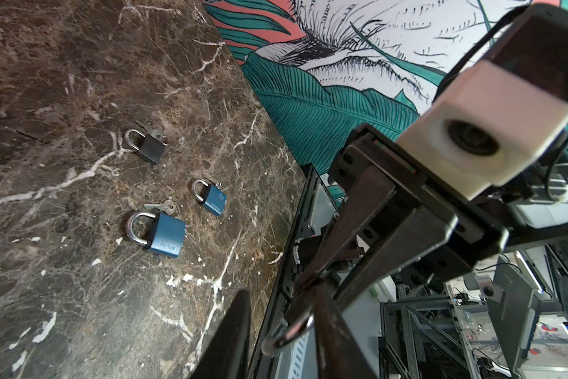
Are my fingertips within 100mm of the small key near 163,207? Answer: no
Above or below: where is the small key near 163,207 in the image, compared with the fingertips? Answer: above
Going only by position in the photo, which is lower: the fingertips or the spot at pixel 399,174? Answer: the fingertips
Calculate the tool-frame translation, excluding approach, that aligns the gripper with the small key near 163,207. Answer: left by 153mm and down by 114mm
